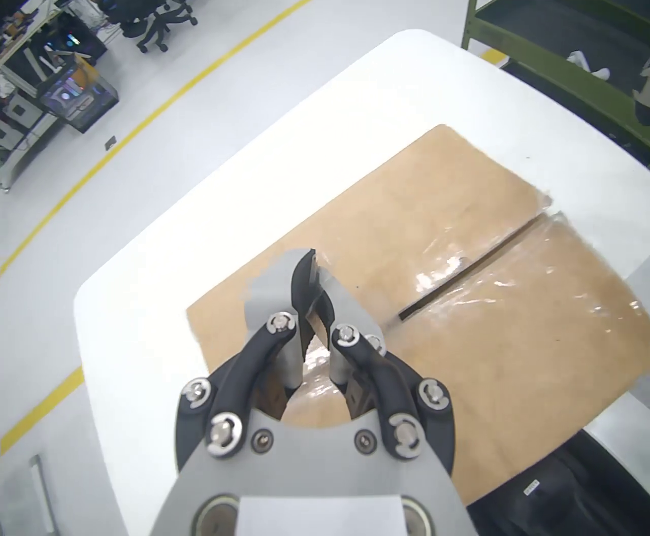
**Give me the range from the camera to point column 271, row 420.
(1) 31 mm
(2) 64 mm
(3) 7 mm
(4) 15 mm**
2

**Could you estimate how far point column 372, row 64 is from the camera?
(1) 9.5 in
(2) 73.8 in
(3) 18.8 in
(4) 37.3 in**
3

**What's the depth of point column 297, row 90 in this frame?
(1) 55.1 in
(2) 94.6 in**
1

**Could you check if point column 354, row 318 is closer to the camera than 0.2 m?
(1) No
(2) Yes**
2

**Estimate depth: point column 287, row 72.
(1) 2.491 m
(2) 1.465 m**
2

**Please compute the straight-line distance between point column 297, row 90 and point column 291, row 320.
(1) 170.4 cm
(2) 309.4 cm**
1

